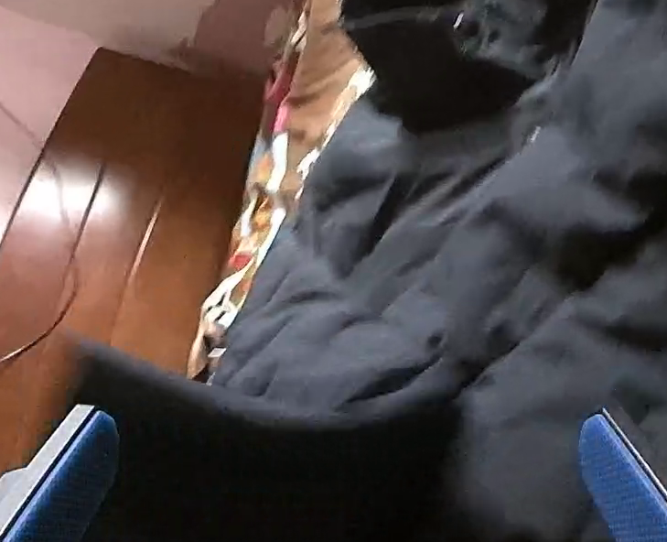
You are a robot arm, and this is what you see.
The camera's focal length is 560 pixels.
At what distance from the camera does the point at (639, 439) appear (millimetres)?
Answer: ~92 millimetres
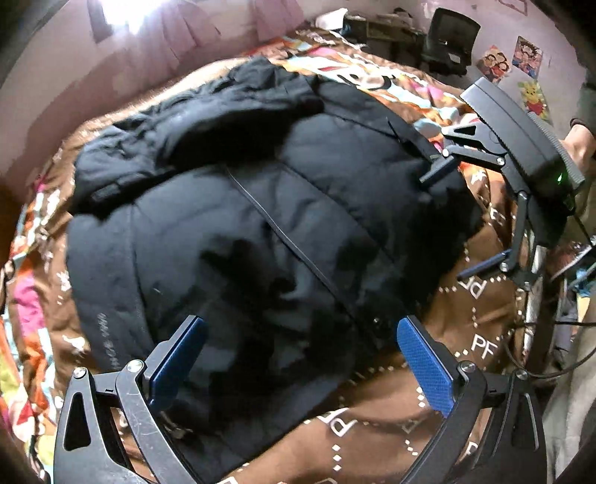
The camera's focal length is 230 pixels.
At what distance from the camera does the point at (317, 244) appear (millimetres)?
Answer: ~191 millimetres
